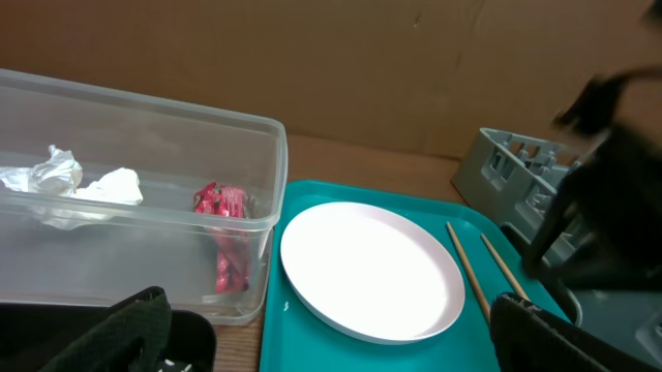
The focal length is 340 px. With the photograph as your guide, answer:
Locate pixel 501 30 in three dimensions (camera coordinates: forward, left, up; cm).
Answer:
(55.9, -28.4, 26.3)

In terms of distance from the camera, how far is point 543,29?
56.6cm

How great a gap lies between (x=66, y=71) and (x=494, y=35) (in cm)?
69.5

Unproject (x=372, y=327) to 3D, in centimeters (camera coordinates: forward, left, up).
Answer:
(28.6, -3.5, -11.9)

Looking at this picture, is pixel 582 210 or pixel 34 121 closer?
pixel 582 210

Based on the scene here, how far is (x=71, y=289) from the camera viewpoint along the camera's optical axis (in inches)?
10.05

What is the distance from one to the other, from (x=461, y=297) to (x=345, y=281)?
4.43 inches

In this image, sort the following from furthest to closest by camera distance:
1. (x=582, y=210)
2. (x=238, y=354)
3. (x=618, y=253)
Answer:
(x=238, y=354)
(x=582, y=210)
(x=618, y=253)

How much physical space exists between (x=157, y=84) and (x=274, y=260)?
1.323 feet

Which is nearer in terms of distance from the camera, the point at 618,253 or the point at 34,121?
the point at 618,253

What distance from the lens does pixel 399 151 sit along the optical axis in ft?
2.151

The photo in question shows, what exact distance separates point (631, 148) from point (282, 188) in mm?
226

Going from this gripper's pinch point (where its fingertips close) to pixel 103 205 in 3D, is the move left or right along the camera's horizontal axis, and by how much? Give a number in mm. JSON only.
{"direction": "left", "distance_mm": 133}

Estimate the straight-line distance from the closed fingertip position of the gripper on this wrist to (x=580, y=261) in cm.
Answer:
18.7

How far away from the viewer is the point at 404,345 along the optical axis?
0.283 metres

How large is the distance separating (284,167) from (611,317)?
331mm

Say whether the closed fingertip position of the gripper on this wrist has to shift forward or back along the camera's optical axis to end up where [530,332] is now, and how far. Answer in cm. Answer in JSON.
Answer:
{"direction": "back", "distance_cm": 1.8}

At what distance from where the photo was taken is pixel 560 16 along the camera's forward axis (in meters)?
0.558

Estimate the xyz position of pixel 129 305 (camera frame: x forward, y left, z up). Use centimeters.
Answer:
(7.8, 4.8, -2.8)

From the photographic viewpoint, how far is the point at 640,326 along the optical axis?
0.945ft

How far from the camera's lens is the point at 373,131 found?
0.630 m

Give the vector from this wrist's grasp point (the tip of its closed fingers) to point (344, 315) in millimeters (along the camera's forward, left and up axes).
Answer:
(193, -12, -77)

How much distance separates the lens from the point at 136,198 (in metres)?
0.316

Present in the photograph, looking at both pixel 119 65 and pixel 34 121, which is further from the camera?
pixel 119 65

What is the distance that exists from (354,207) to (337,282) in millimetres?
113

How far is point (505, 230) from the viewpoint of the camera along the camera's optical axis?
17.64 inches

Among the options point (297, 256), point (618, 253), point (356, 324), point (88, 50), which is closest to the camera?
point (618, 253)
